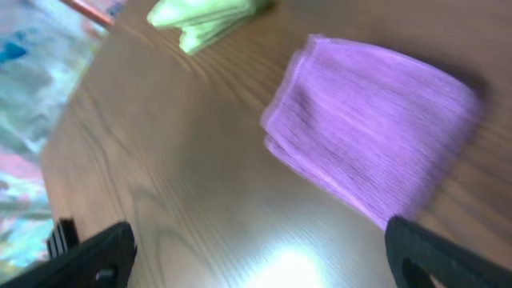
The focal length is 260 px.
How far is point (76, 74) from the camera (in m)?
0.952
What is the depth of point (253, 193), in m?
0.294
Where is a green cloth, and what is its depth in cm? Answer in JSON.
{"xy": [206, 18], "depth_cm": 37.7}
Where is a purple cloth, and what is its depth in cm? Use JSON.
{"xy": [369, 119], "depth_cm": 20.0}
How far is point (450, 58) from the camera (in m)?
0.218
